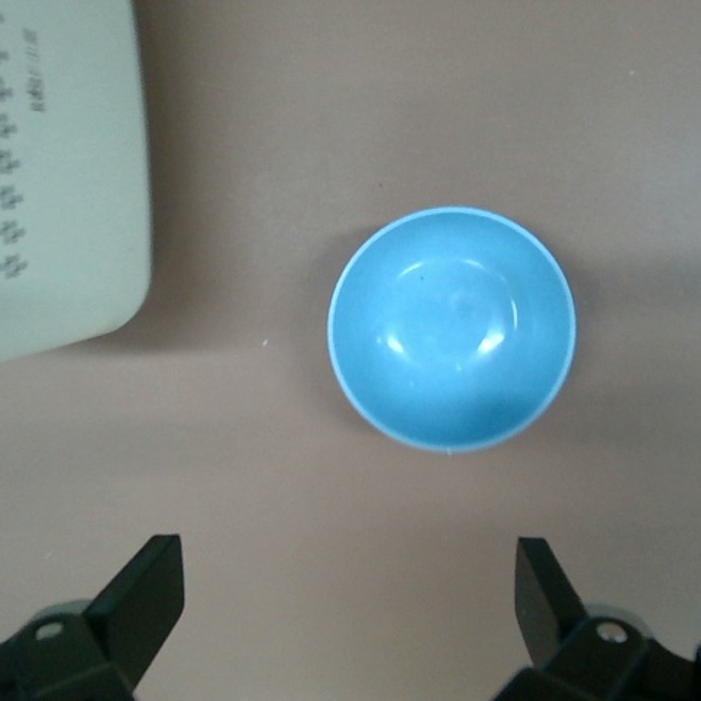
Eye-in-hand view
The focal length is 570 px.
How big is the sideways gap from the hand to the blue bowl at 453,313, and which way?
My estimate is 5.2 centimeters to the right.
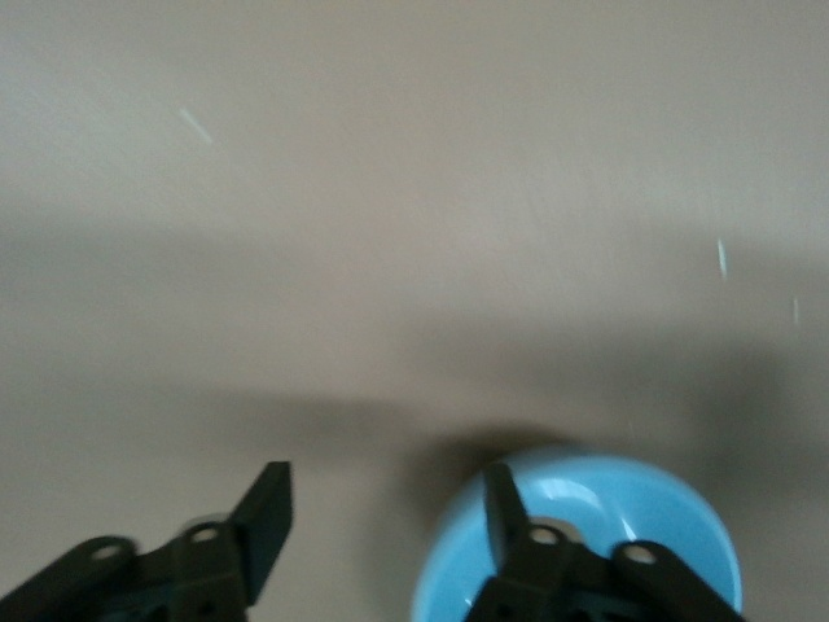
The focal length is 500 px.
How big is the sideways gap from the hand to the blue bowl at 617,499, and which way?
My estimate is 10.0 centimeters to the right.
